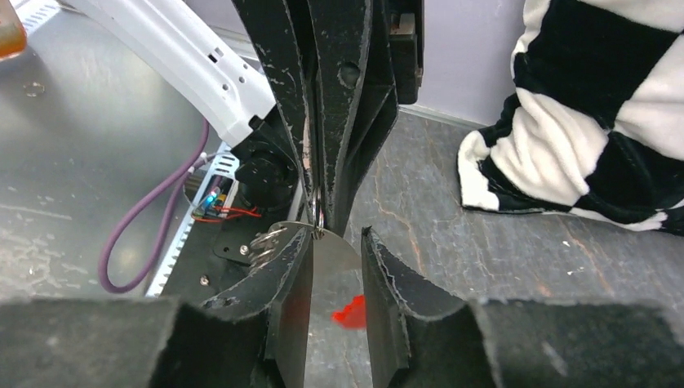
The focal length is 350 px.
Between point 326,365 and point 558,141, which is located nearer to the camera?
point 326,365

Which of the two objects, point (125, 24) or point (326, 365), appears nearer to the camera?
point (125, 24)

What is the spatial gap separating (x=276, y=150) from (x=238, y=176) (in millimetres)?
61

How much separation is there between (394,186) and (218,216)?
9.51 inches

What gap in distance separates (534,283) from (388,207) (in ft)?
0.70

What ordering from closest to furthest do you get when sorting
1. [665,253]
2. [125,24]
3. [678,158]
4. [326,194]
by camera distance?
1. [326,194]
2. [125,24]
3. [678,158]
4. [665,253]

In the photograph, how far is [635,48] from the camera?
1.149ft

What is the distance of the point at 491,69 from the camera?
0.58m

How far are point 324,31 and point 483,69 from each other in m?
0.55

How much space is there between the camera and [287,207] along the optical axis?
1.444 feet

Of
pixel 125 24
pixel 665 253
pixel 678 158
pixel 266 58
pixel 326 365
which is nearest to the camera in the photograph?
pixel 266 58

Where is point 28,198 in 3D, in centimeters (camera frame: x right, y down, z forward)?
(-35.3, 0.6, 39.3)

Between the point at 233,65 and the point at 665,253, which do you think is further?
the point at 665,253

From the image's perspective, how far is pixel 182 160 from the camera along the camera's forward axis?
1.506 feet

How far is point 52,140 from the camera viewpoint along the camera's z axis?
43.8cm

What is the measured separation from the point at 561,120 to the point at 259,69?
455mm

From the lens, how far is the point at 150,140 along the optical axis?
46.6 cm

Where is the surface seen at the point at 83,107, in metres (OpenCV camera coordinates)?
(-0.351, -0.118, 0.475)

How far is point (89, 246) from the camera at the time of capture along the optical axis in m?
0.38

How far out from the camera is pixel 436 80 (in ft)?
2.00

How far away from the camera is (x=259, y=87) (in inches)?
13.11

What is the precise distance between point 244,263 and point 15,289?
21.8 cm

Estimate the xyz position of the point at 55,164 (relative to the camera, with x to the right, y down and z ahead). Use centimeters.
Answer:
(-34.7, -3.5, 42.2)
